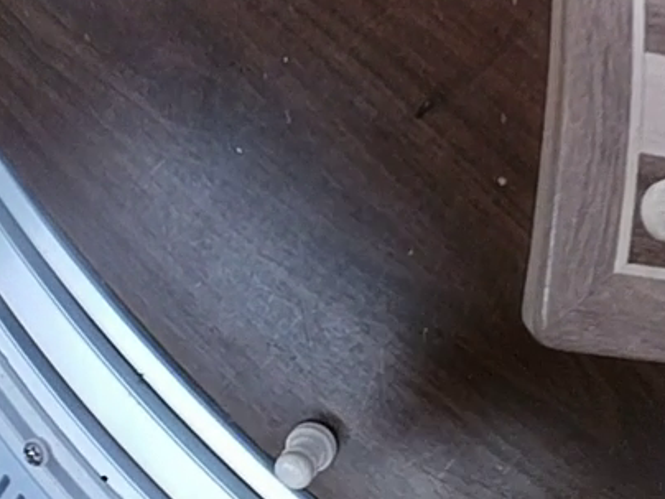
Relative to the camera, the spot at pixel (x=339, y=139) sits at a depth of 17.5 cm.
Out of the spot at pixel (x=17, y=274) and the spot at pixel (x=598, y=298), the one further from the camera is the spot at pixel (x=17, y=274).
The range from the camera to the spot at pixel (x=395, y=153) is 17.1 cm.
